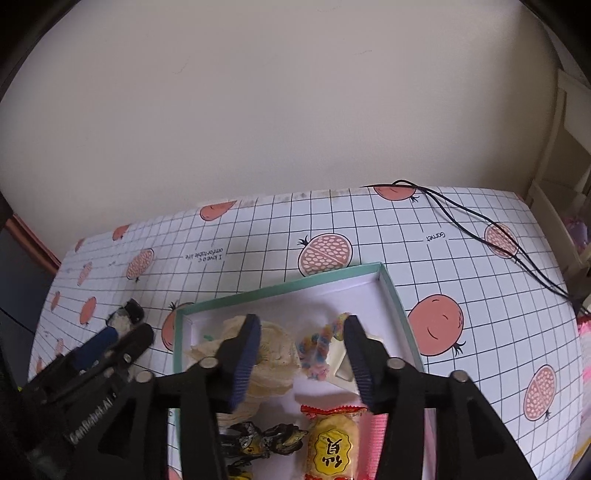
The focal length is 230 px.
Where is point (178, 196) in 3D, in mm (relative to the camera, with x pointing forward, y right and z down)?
(426, -259, -138)

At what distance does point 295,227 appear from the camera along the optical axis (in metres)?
0.306

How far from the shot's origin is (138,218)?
47.1 centimetres

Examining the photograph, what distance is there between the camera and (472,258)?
0.223 m

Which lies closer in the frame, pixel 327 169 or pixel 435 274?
pixel 435 274

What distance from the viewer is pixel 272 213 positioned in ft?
1.084

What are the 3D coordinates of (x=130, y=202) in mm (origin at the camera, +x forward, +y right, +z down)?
(434, -417, -143)

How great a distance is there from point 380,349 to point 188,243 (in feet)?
1.097

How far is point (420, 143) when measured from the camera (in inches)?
12.02

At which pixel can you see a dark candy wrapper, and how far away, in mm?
(262, 439), 141 mm

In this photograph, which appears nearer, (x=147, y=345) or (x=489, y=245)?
(x=147, y=345)

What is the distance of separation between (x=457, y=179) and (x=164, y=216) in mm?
583

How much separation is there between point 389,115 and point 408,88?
2.28 inches

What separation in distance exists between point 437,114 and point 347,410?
0.412 m

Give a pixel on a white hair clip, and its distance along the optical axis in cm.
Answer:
(343, 367), 16.8 cm

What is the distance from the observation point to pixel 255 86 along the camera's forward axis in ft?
0.869

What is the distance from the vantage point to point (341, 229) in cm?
28.8

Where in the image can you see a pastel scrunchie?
[317,345]

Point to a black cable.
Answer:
(475, 213)

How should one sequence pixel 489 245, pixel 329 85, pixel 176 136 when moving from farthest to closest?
pixel 176 136 → pixel 329 85 → pixel 489 245

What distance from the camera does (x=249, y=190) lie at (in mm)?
415

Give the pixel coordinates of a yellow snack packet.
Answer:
[332, 443]

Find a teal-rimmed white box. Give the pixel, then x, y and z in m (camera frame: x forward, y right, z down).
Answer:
[280,288], at (0.229, -0.019, 0.029)
